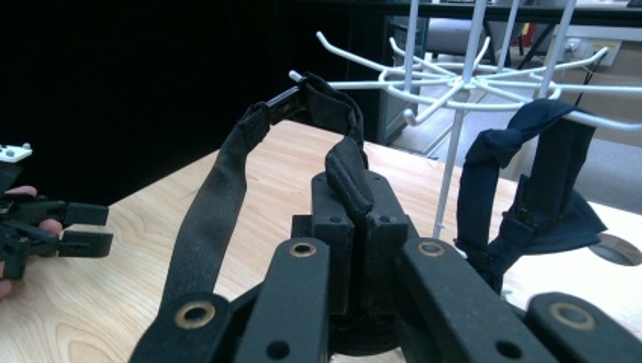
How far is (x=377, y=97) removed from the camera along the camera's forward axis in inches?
58.27

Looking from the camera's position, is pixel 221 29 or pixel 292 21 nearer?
pixel 221 29

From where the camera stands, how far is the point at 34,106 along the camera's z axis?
0.740m

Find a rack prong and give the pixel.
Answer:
(294, 74)

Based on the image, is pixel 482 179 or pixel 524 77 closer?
pixel 482 179

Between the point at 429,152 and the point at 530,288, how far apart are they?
5.077ft

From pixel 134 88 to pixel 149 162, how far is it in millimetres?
232

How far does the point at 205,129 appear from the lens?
117.6 centimetres

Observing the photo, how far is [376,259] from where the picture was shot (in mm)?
79

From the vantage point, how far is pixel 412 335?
2.71 inches

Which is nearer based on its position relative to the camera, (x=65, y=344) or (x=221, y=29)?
(x=65, y=344)

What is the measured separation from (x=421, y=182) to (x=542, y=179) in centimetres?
30.2

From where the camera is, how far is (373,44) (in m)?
1.339

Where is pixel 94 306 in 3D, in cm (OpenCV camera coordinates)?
(-21.6, 12.0, 31.3)

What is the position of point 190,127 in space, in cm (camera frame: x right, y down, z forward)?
(-44.3, -18.2, 111.8)

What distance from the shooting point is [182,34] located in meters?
0.983

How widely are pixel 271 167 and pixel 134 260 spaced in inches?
9.06

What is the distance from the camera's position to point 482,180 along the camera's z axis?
0.519ft
